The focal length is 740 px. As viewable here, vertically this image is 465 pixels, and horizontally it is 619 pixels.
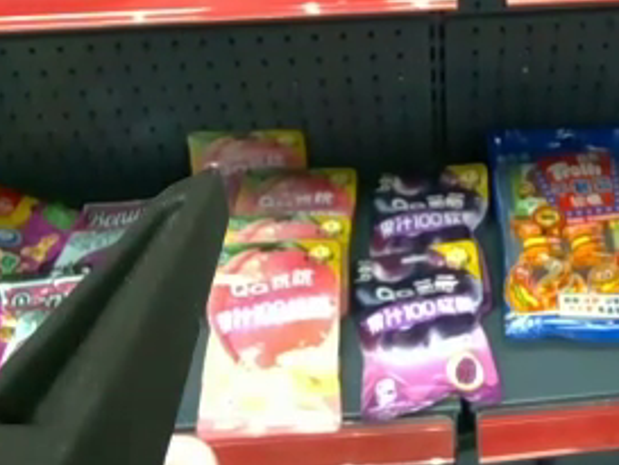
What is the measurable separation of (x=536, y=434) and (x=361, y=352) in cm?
15.9

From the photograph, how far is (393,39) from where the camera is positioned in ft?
2.27

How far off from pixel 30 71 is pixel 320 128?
0.28 m

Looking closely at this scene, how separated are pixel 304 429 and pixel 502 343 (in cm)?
17.4

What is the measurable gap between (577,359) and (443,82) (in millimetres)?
297

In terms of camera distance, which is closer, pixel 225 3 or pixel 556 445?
pixel 225 3

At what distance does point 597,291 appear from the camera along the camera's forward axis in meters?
0.59

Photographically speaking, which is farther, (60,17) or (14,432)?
(60,17)

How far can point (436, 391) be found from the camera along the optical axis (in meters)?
0.58

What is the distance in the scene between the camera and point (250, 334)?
2.099 feet

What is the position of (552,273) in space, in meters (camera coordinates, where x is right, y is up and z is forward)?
(0.208, -0.035, 0.611)

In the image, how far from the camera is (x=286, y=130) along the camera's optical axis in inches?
30.60

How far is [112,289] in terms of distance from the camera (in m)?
0.11

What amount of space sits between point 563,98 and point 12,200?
56.7 centimetres

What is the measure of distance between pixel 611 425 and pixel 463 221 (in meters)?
0.23

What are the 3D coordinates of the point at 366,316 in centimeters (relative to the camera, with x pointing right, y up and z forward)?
(5.2, -7.3, 64.7)

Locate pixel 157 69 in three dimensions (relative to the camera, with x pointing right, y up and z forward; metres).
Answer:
(-0.139, 0.156, 0.752)

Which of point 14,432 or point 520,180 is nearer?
point 14,432

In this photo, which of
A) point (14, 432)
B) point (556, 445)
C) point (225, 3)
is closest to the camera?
point (14, 432)

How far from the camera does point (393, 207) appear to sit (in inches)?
28.28

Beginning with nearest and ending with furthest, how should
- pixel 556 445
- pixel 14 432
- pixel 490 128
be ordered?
1. pixel 14 432
2. pixel 556 445
3. pixel 490 128

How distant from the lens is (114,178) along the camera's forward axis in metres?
0.85

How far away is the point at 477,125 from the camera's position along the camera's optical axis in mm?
742
